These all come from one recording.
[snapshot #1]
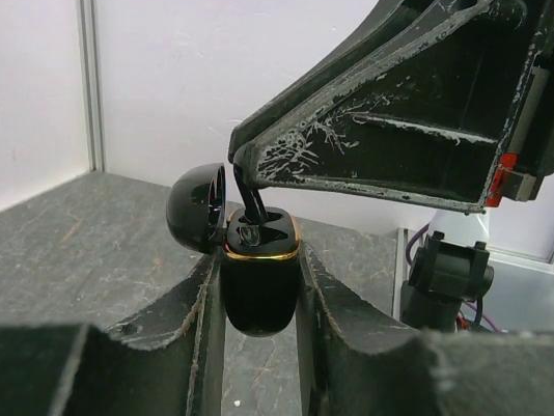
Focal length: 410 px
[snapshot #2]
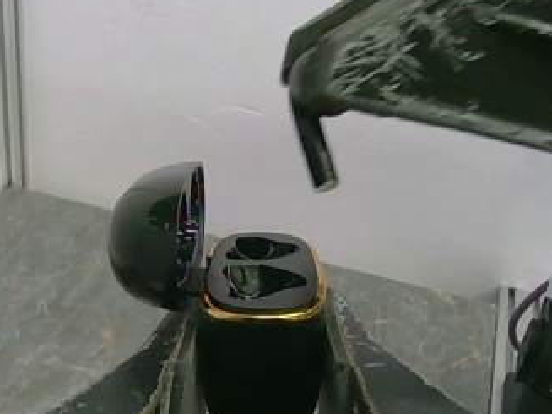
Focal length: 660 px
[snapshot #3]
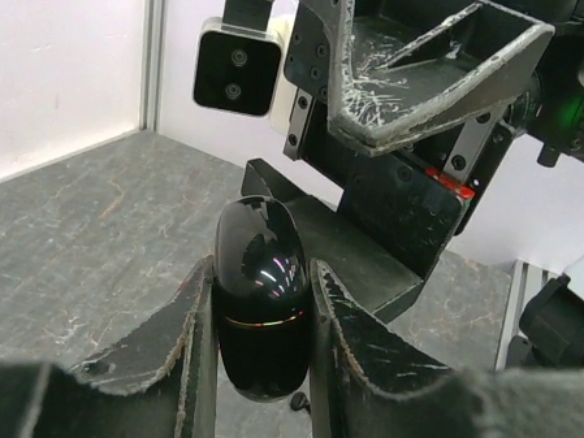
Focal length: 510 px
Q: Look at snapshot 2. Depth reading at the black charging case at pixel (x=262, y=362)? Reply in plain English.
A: 0.128 metres or so.
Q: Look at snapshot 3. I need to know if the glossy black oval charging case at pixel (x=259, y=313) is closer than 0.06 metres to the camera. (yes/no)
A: No
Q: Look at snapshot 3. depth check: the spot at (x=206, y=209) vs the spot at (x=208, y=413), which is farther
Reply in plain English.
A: The farther one is the spot at (x=206, y=209).
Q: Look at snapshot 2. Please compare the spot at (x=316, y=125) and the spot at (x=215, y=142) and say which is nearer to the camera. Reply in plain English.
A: The spot at (x=316, y=125) is the nearer one.
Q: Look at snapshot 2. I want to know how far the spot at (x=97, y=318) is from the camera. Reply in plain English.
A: Around 0.674 metres.
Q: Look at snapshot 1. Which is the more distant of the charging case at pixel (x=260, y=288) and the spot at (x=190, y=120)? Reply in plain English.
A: The spot at (x=190, y=120) is further away.
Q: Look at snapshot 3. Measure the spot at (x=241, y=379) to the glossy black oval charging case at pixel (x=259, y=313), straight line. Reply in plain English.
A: 0.022 metres
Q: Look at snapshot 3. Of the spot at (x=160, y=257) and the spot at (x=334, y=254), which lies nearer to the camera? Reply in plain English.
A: The spot at (x=334, y=254), by the look of it.
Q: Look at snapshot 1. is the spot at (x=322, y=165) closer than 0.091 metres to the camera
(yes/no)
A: No
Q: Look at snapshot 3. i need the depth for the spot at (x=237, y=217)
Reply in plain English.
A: Roughly 0.133 metres from the viewpoint.
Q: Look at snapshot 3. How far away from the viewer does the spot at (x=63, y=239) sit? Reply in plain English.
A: 0.641 metres, roughly.
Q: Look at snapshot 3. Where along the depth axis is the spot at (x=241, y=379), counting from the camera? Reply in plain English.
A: Approximately 0.127 metres.
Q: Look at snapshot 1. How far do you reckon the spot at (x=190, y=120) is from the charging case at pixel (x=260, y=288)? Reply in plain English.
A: I get 0.807 metres.
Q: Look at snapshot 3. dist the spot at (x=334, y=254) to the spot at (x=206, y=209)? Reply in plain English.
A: Just about 0.589 metres.
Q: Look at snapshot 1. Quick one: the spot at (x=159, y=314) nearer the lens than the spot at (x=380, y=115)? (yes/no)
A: Yes
